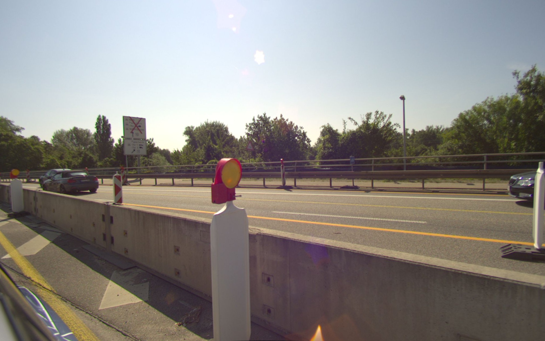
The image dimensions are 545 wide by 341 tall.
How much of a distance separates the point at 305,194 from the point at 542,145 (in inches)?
466

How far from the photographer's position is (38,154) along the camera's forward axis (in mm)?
57605

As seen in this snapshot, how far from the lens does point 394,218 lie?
703 centimetres

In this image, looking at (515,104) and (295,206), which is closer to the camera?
(295,206)

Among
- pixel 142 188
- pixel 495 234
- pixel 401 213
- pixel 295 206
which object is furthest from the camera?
pixel 142 188

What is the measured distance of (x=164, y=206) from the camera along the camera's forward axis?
11336 mm

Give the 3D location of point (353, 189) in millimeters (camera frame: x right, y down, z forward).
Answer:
(3968, 894, 13208)

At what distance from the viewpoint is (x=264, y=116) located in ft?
102

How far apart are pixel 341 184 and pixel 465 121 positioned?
7.04 metres

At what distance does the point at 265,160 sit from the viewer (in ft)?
99.9

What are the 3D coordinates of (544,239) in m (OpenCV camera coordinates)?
(3.90, 0.95, 4.00)

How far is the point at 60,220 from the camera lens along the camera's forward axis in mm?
6754

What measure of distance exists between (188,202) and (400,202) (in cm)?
837

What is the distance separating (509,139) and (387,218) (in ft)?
37.4

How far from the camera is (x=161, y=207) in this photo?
11.0 metres

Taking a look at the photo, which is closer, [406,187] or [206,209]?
[206,209]

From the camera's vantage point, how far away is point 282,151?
2655cm

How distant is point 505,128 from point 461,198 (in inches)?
301

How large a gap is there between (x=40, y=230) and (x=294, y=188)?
1087 cm

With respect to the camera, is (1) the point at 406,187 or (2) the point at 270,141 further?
(2) the point at 270,141

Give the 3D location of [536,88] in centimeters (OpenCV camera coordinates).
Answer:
(1292, -379, 1363)

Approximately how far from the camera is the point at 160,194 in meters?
16.5

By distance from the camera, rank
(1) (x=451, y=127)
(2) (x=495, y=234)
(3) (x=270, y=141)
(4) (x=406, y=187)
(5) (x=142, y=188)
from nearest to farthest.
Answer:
(2) (x=495, y=234) → (4) (x=406, y=187) → (1) (x=451, y=127) → (5) (x=142, y=188) → (3) (x=270, y=141)
